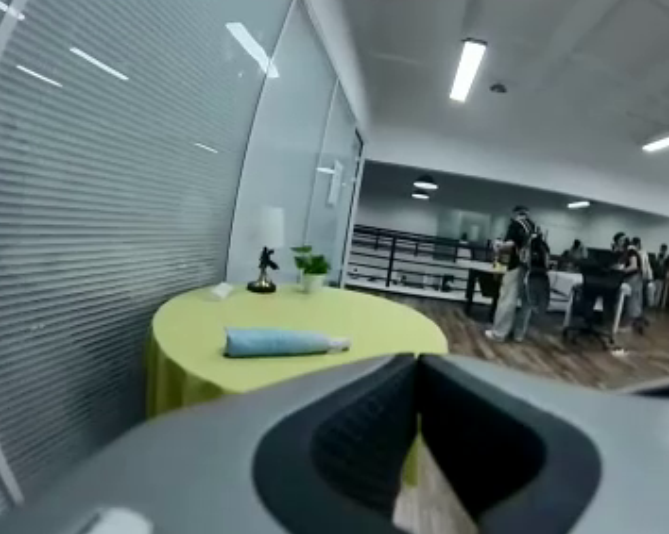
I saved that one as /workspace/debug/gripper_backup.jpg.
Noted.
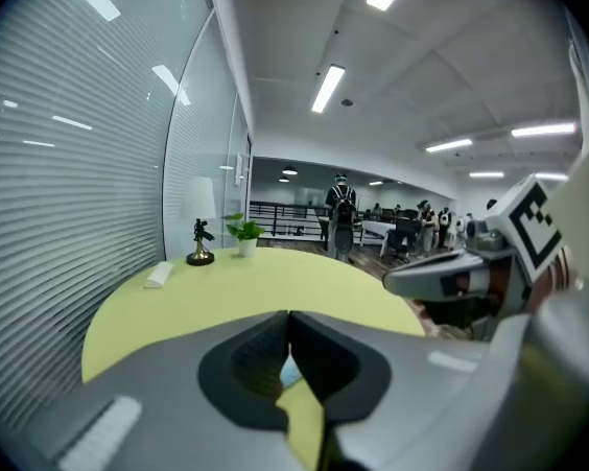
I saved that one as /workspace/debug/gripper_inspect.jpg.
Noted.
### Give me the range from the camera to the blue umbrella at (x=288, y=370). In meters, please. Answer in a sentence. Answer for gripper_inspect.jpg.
The distance from the camera to the blue umbrella at (x=288, y=370) is 0.21 meters.

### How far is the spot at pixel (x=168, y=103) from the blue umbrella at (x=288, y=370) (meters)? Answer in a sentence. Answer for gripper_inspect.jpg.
The segment joining the spot at pixel (x=168, y=103) and the blue umbrella at (x=288, y=370) has a length of 1.05 meters.

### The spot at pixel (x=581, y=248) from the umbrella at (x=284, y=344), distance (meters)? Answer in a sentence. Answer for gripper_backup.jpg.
The direct distance between the spot at pixel (x=581, y=248) and the umbrella at (x=284, y=344) works out to 5.80 meters.

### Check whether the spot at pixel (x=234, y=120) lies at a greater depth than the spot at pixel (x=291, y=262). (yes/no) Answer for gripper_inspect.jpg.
yes

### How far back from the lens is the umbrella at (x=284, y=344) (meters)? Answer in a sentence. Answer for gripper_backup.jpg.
The estimated depth of the umbrella at (x=284, y=344) from the camera is 0.77 meters.

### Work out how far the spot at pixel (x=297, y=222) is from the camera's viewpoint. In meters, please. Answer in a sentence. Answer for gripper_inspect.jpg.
The distance between the lens and the spot at pixel (x=297, y=222) is 4.49 meters.

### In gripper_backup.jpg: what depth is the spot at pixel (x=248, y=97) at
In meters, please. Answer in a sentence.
By my estimate, the spot at pixel (x=248, y=97) is 1.22 meters from the camera.

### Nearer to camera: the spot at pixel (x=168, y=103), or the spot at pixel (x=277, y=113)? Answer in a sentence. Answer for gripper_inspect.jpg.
Of the spot at pixel (x=168, y=103) and the spot at pixel (x=277, y=113), the one in front from the camera's view is the spot at pixel (x=168, y=103).

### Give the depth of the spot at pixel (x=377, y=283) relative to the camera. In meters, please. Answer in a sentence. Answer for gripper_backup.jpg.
Along the camera's viewing axis, the spot at pixel (x=377, y=283) is 4.87 meters out.

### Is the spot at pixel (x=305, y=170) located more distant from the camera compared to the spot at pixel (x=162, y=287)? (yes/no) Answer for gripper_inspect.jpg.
yes

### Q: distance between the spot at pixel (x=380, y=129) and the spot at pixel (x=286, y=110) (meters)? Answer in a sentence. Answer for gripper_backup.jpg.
The distance separating the spot at pixel (x=380, y=129) and the spot at pixel (x=286, y=110) is roughly 2.94 meters.

